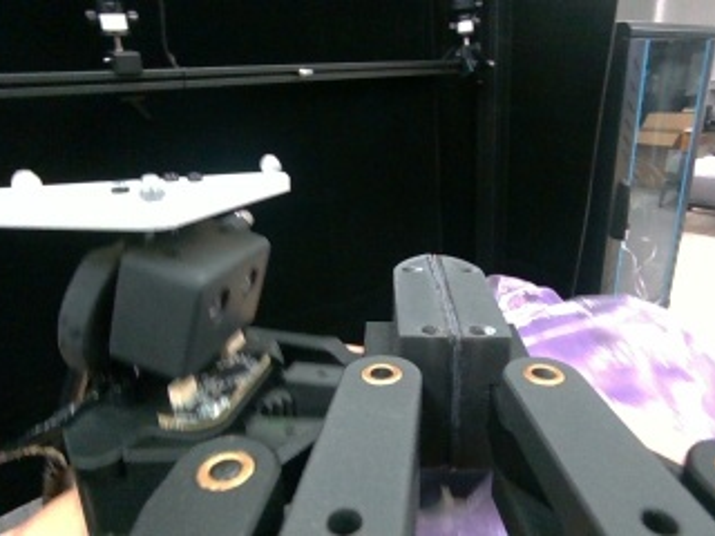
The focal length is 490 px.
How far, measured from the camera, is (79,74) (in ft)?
2.968

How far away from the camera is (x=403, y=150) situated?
1381 millimetres

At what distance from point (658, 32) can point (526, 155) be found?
48.4cm

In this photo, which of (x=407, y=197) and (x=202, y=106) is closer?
(x=202, y=106)

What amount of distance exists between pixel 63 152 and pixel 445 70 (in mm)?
957

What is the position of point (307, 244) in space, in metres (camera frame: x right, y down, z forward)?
(-0.128, -0.062, 1.290)

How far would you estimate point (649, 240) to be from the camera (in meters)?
1.698

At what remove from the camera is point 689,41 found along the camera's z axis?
1.418 meters

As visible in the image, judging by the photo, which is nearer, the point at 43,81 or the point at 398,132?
the point at 43,81

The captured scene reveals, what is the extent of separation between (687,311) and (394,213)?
59.21 inches

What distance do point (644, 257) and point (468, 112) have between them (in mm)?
883

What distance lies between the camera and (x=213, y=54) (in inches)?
41.05

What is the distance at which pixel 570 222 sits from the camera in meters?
1.440

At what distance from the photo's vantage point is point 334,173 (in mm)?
1275

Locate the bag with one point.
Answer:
(615, 358)

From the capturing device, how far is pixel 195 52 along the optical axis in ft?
3.362

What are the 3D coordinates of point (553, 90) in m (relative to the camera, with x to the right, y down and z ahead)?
(0.560, -0.508, 1.343)

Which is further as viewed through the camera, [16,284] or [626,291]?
[626,291]
